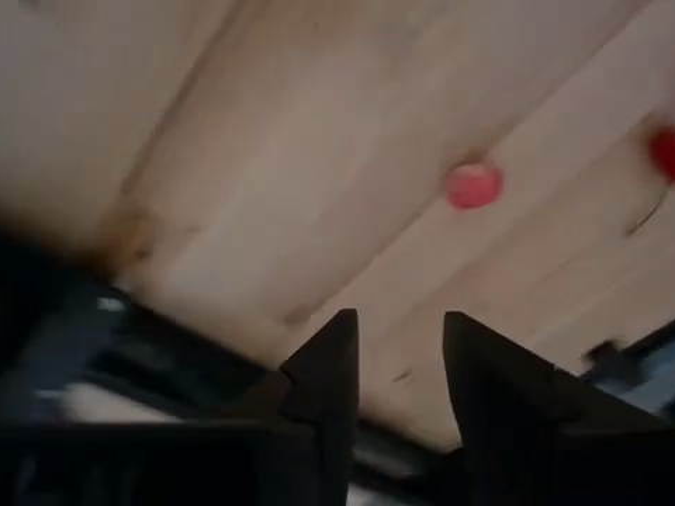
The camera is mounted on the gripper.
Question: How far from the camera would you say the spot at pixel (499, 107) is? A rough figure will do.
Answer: 0.22m

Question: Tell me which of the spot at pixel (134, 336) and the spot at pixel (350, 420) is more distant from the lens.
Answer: the spot at pixel (134, 336)

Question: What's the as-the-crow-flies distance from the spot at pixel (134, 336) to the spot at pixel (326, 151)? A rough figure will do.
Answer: 0.17m

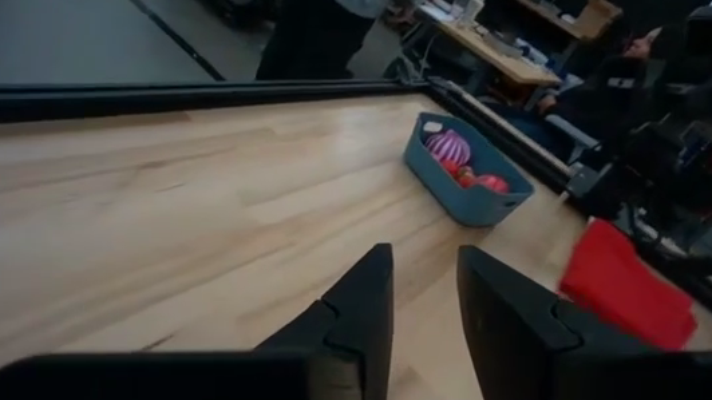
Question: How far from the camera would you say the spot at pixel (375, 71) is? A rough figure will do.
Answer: 3.15m

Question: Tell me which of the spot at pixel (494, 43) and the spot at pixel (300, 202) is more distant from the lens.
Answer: the spot at pixel (494, 43)

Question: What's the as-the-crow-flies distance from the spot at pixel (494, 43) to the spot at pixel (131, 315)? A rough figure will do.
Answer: 2.22m

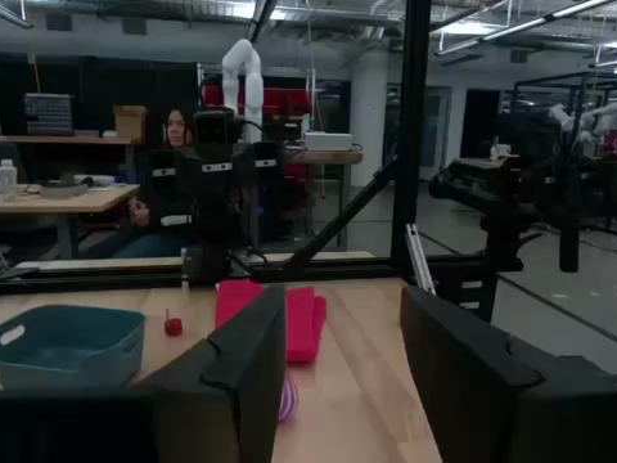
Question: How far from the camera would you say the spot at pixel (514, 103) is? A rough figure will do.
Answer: 4.85m

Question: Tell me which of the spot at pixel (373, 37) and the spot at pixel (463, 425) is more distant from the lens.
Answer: the spot at pixel (373, 37)

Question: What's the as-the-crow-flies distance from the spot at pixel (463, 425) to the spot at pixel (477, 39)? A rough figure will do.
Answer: 5.43m

